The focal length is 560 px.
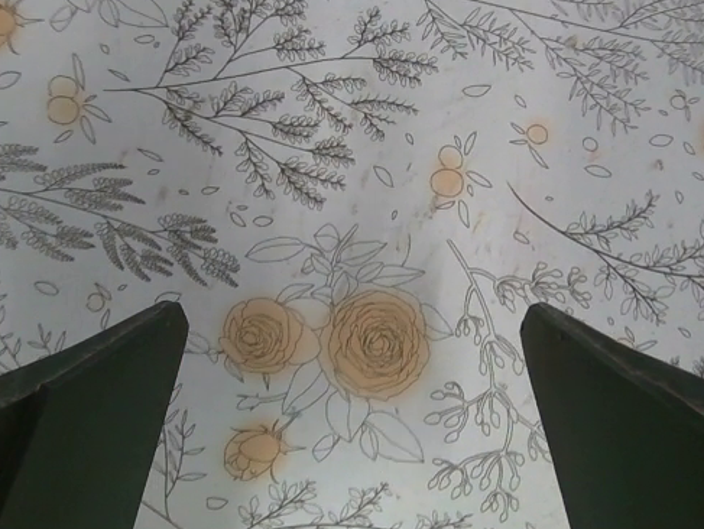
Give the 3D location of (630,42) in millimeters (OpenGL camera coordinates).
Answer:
(115, 92, -224)

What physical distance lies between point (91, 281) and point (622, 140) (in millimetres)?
206

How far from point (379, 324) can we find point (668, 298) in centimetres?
11.7

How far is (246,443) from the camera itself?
194 millimetres

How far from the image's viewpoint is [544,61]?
21.9cm

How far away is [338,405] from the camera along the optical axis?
19.9 cm

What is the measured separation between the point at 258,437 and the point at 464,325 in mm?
83

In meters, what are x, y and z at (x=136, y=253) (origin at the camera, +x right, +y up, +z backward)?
(-0.074, 0.004, -0.194)

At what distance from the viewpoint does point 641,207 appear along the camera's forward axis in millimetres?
220

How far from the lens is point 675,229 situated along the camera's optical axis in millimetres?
221

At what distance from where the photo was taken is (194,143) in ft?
0.653

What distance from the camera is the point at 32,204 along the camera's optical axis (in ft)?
0.626

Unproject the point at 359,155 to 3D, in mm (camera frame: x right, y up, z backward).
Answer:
(3, 40, -206)

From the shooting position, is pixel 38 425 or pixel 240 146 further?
pixel 240 146

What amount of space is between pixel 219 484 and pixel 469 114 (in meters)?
0.161

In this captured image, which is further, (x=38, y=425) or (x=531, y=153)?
(x=531, y=153)

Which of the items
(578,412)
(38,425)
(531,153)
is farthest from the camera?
(531,153)

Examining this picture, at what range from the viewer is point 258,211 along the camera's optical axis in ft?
0.657

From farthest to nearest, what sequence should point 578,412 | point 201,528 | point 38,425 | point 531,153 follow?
point 531,153, point 201,528, point 578,412, point 38,425

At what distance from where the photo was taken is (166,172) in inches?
7.76

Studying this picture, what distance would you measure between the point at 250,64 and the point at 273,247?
6.8cm

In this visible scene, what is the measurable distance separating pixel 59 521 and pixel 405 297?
0.439 ft
